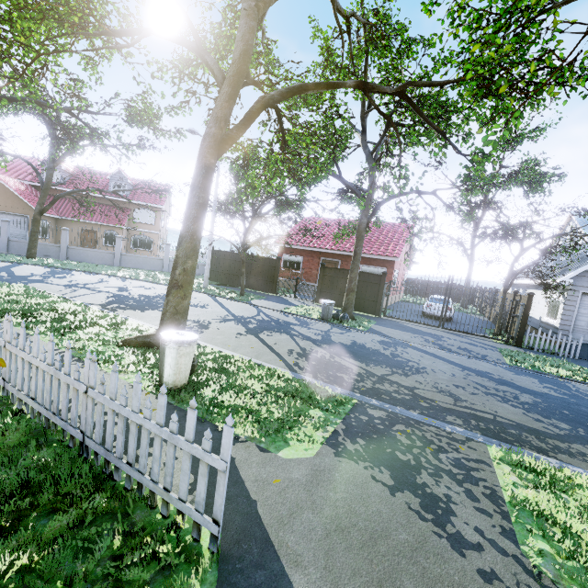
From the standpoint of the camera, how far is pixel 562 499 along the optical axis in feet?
12.9

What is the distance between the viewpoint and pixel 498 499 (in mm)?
3705

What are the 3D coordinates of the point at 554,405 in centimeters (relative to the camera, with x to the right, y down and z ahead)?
(660, 283, 745)

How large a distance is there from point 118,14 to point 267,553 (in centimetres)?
1490

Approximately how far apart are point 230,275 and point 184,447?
19.6 meters

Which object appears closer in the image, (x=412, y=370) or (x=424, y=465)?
(x=424, y=465)

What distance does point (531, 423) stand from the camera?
6262 mm

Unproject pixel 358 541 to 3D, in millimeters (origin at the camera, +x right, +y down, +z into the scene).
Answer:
(620, 2369, 2812)

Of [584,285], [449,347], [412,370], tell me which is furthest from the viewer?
[584,285]

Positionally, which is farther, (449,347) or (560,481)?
(449,347)

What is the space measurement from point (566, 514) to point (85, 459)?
5.78 metres

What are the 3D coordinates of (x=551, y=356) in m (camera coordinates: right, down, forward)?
(10.73, 2.62, 12.24)

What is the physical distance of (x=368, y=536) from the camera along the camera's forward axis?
9.47 feet

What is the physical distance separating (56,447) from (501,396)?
29.9ft

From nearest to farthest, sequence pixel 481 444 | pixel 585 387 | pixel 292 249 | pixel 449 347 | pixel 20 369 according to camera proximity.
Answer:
pixel 20 369 < pixel 481 444 < pixel 585 387 < pixel 449 347 < pixel 292 249

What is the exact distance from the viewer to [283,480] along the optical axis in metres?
3.44

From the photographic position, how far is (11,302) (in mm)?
9203

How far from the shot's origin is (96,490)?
2822 millimetres

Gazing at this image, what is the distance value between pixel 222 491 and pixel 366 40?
17.2m

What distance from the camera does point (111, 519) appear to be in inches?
105

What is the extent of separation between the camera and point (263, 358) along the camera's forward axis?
7.84m

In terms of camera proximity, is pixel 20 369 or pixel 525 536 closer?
pixel 525 536

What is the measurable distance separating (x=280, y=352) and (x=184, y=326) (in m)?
2.80
